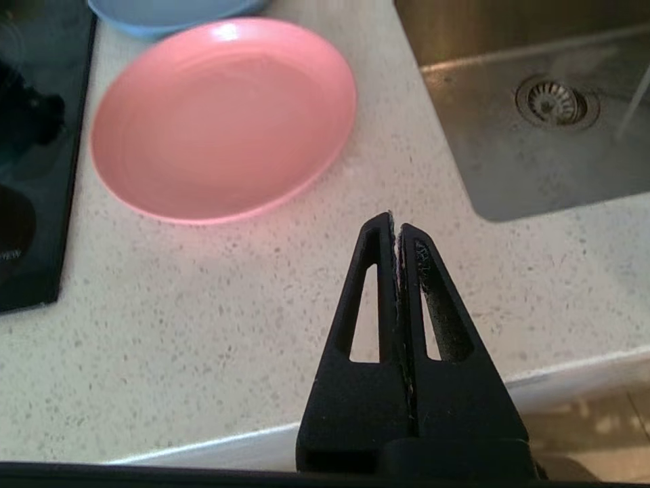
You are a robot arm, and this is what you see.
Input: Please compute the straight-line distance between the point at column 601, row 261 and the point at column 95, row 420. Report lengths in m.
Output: My estimate is 0.325 m.
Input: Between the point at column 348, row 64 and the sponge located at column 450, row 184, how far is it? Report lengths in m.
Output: I can't see the sponge here.
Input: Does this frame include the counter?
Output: yes
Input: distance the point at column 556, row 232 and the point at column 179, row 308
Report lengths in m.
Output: It's about 0.254 m.
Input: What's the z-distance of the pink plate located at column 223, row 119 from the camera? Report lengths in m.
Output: I'd estimate 0.378 m.
